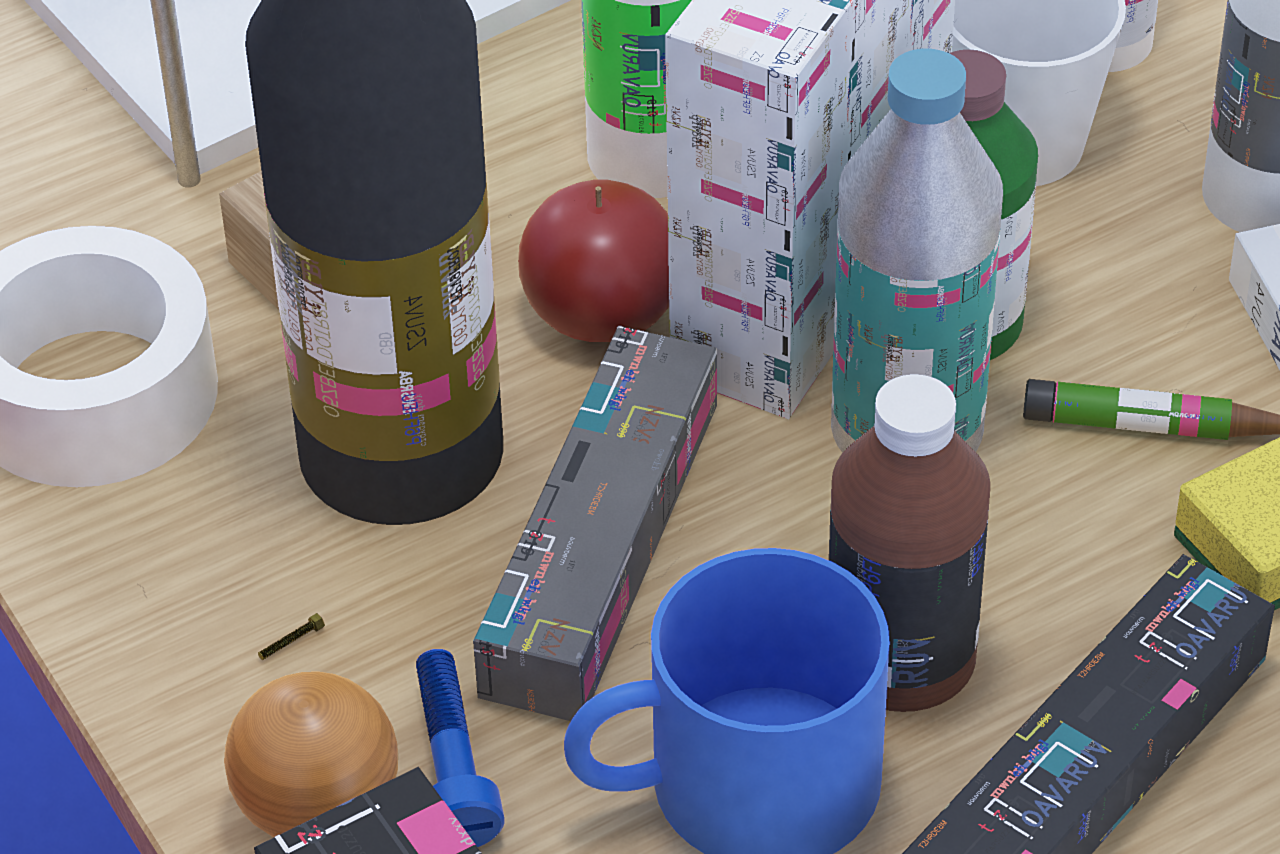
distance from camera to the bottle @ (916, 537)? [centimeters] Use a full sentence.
From where the picture was taken, the bottle @ (916, 537) is about 134 centimetres away.
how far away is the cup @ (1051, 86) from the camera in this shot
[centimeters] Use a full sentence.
The cup @ (1051, 86) lies at roughly 156 centimetres from the camera.
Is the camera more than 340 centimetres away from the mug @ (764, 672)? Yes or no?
No
